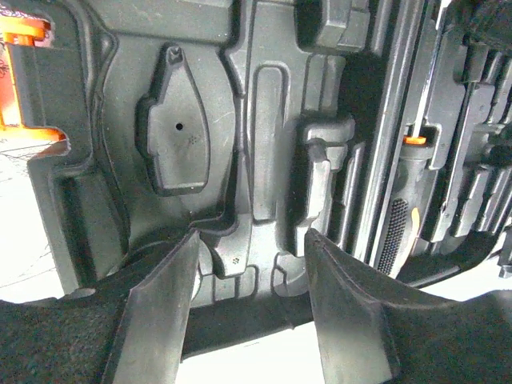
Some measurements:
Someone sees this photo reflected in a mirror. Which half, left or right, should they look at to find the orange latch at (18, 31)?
Right.
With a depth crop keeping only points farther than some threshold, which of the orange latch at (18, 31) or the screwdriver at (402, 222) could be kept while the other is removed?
The screwdriver.
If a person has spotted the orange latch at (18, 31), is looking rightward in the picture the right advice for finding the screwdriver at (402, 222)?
Yes.
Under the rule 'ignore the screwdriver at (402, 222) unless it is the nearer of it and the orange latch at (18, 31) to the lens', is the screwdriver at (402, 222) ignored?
Yes.
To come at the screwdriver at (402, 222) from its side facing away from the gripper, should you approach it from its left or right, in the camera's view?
Right.
